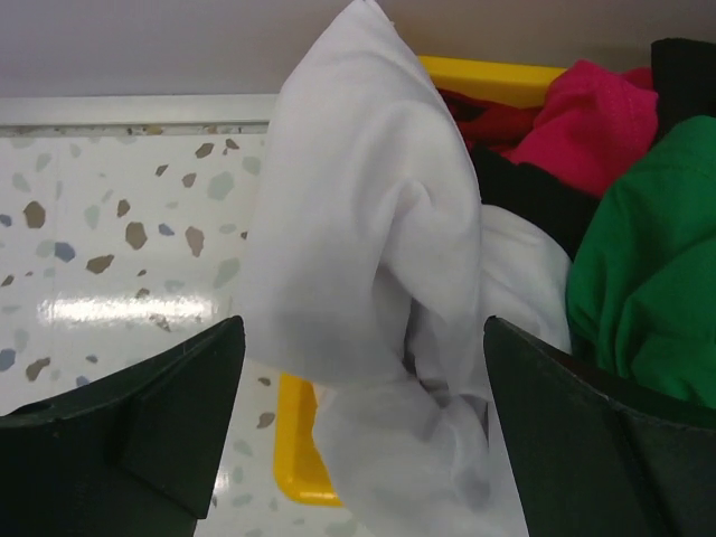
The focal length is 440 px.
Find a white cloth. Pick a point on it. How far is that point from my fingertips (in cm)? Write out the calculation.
Where the fingertips would meet: at (362, 328), depth: about 14.9 cm
White cloth: at (369, 226), depth: about 16.1 cm
Ahead = object depth - fingertip depth = 16.1 - 14.9 = 1.2 cm
Right of the fingertips: about 0.2 cm
Down from the fingertips: about -3.6 cm
Straight-line distance = sqrt(ahead^2 + right^2 + down^2) = sqrt(1.2^2 + 0.2^2 + (-3.6)^2) = 3.8 cm
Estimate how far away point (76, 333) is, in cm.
29.3
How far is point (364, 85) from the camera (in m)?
0.184
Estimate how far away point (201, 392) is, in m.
0.111
